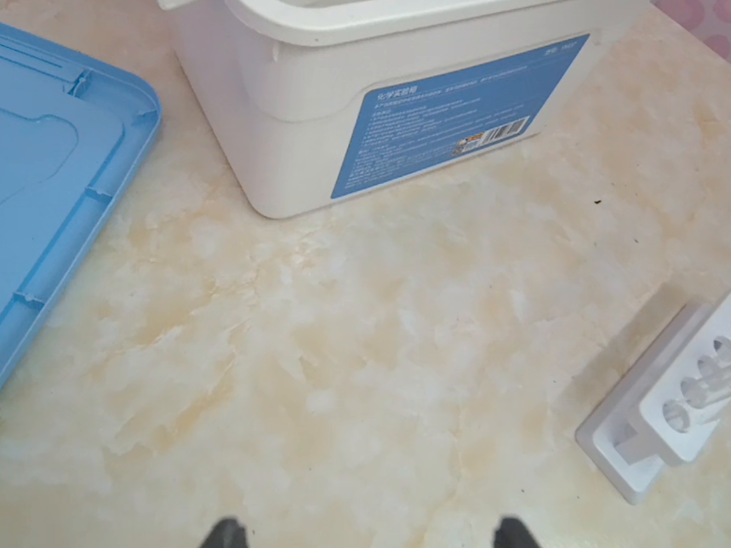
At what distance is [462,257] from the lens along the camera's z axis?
40.8 cm

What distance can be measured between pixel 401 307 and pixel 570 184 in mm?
197

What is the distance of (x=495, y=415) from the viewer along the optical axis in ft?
1.166

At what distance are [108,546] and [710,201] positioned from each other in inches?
20.14

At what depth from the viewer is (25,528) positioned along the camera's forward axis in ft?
0.902

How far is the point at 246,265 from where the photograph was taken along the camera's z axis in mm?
365

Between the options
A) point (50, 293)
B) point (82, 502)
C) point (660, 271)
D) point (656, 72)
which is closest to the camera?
point (82, 502)

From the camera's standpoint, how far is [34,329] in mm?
304

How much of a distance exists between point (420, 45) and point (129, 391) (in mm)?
231

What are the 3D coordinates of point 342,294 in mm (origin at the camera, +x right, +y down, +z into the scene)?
(-15, 11, 372)

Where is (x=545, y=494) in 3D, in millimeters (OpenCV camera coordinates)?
(104, 117, 340)

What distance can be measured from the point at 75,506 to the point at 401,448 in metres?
0.167

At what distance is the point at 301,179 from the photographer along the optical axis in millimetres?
348

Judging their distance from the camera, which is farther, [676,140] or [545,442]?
[676,140]

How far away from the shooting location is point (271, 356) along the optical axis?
34.2cm

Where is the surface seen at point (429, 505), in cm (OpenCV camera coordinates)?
(3.5, 11.6, 32.2)

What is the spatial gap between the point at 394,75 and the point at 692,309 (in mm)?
290

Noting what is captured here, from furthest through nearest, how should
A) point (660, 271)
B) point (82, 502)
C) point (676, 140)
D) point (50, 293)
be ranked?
1. point (676, 140)
2. point (660, 271)
3. point (50, 293)
4. point (82, 502)

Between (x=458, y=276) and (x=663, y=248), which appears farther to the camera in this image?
(x=663, y=248)

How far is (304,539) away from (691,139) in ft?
1.593

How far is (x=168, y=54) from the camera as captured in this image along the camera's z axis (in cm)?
43.7

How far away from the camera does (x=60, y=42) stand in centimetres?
41.8

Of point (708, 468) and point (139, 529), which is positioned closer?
point (139, 529)
